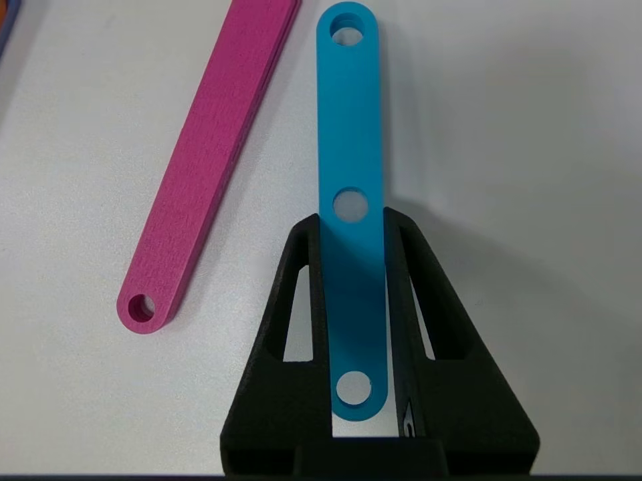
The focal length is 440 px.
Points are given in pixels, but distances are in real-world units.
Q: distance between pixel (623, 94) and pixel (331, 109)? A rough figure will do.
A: ~9 centimetres
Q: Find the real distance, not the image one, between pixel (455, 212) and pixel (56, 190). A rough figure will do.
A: ~13 centimetres
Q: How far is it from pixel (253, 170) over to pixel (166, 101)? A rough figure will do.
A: ~4 centimetres
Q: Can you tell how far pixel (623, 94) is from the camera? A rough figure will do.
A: ~13 centimetres
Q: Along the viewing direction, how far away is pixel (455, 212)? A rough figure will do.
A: ~14 centimetres
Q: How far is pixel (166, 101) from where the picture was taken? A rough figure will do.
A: ~14 centimetres
